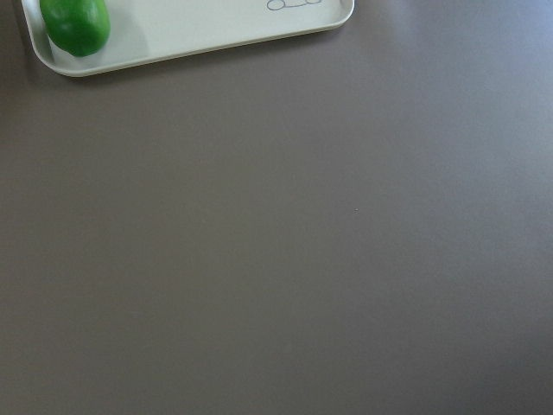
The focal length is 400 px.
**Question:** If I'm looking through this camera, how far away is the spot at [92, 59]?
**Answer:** 0.352 m.

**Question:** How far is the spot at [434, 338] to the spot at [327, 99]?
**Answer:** 0.246 m.

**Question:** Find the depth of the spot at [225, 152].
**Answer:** 0.364 m.

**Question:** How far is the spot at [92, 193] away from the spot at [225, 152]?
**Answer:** 0.117 m.

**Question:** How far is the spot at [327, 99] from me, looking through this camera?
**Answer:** 0.393 m.

